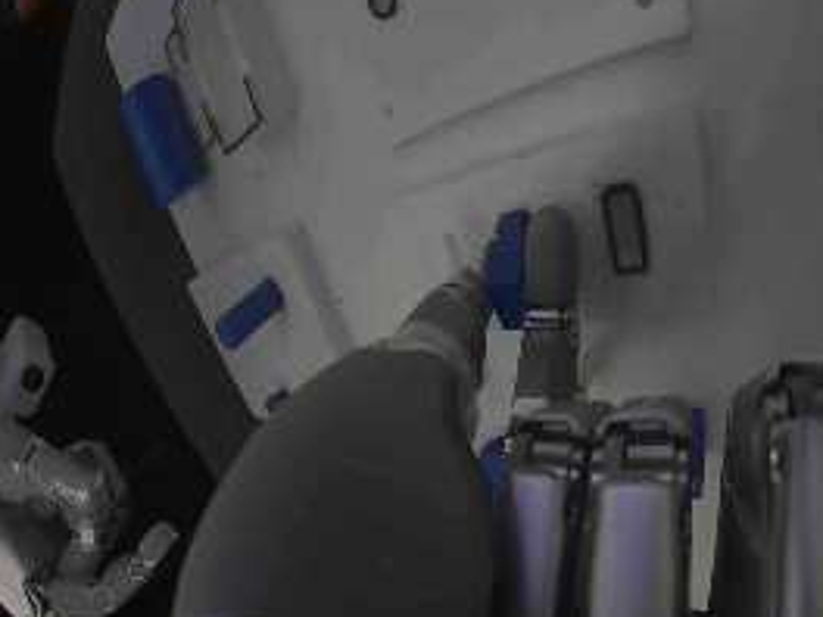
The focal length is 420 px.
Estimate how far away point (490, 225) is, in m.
0.134
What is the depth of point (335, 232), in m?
0.179
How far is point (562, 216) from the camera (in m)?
0.118
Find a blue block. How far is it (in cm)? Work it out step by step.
Pixel: (263, 303)
Opposite edges: (219, 341), (279, 286)
Size in the image = sqrt((279 - 219)^2 + (341 - 286)^2) = 81 px
Actual size: about 3.7 cm
Distance = focal length * actual size / size in the image = 420 * 3.7 / 81 = 19.2 cm
